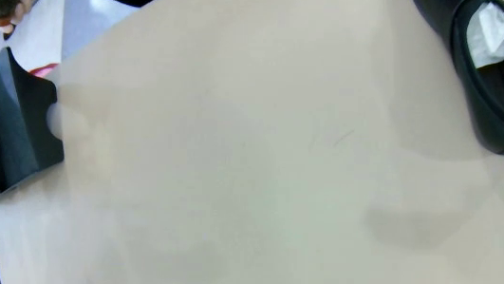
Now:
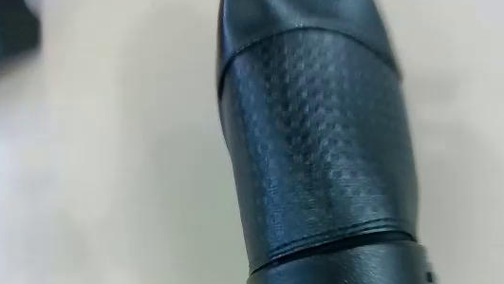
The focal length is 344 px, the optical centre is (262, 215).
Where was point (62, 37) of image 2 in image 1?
[73, 155]
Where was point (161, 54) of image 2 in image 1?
[116, 166]
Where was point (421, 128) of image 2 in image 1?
[230, 192]
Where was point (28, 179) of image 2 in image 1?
[63, 235]
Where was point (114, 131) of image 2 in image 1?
[100, 208]
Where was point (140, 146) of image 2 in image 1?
[111, 216]
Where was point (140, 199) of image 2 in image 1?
[114, 244]
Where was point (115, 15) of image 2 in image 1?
[95, 144]
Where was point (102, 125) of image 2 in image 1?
[95, 205]
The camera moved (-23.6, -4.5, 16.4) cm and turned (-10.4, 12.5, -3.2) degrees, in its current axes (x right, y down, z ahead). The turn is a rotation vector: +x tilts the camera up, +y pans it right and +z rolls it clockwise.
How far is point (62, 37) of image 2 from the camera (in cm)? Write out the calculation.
Match in image 1: (73, 155)
Lens distortion: too large to triangulate
Estimated depth ≈ 26.1 cm
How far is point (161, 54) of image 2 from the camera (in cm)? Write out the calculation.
Match in image 1: (116, 166)
Lens distortion: too large to triangulate
Estimated depth ≈ 24.7 cm
